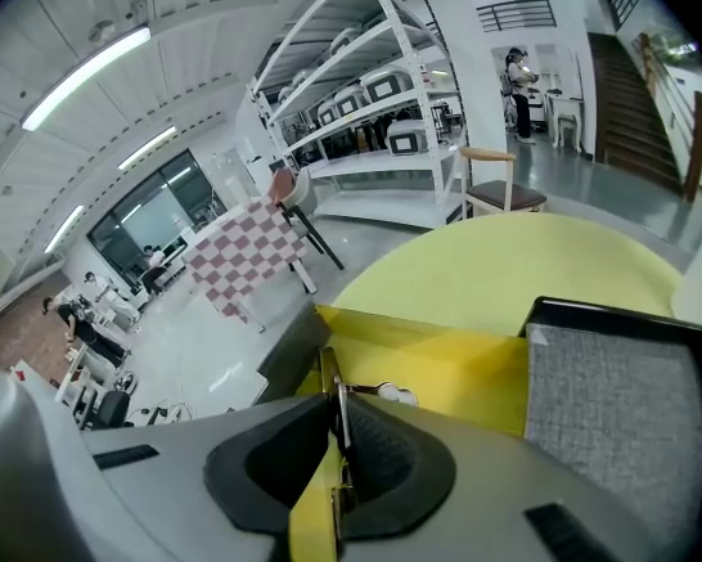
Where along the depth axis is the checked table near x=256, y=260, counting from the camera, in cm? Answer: 114.8
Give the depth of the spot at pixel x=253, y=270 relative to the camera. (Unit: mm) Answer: 1163
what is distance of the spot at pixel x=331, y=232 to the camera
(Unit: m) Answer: 2.329
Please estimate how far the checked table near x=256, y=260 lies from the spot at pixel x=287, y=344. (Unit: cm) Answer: 114.1
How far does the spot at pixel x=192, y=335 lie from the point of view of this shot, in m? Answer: 1.721
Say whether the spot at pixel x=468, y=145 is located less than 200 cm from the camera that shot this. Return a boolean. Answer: True
